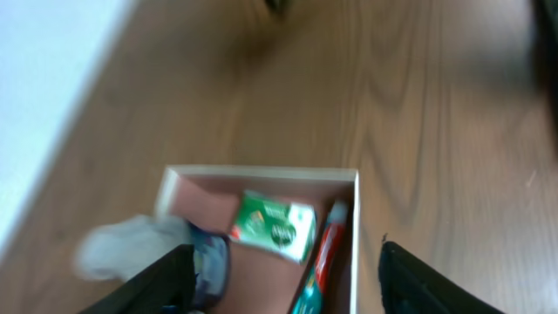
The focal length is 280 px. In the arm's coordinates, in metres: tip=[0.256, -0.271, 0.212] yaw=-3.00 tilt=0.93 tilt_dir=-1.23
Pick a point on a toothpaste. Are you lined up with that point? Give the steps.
Toothpaste: pixel (315, 289)
Going straight down, the gripper lands at: (335, 281)
Gap right in the image ~ -0.019 m
Gap up in the image ~ -0.007 m
Image right, in the arm's axes = (cos(yaw), sin(yaw)) = (cos(-3.00), sin(-3.00)) = (-0.990, -0.141)
Image up, in the arm's axes = (-sin(yaw), cos(yaw)) = (0.141, -0.990)
Move = gap right * image right + gap up * image up = -0.019 * (-0.990, -0.141) + (-0.007) * (0.141, -0.990) = (0.018, 0.010) m
Goal = tip + move = (0.256, -0.271) + (0.018, 0.010) = (0.274, -0.261) m
Distance to move = sqrt(0.018**2 + 0.010**2) = 0.021 m
Lined up (within 0.02 m)? 0.021 >= 0.02, so no
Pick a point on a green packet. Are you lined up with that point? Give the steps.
Green packet: pixel (274, 227)
Going straight down, the gripper lands at: (335, 281)
Gap right in the image ~ -0.059 m
Gap up in the image ~ 0.054 m
Image right, in the arm's axes = (cos(yaw), sin(yaw)) = (cos(-3.00), sin(-3.00)) = (-0.990, -0.141)
Image up, in the arm's axes = (-sin(yaw), cos(yaw)) = (0.141, -0.990)
Move = gap right * image right + gap up * image up = -0.059 * (-0.990, -0.141) + 0.054 * (0.141, -0.990) = (0.066, -0.045) m
Goal = tip + move = (0.256, -0.271) + (0.066, -0.045) = (0.322, -0.316) m
Distance to move = sqrt(0.066**2 + (-0.045)**2) = 0.080 m
Lined up (within 0.02 m)? 0.080 >= 0.02, so no
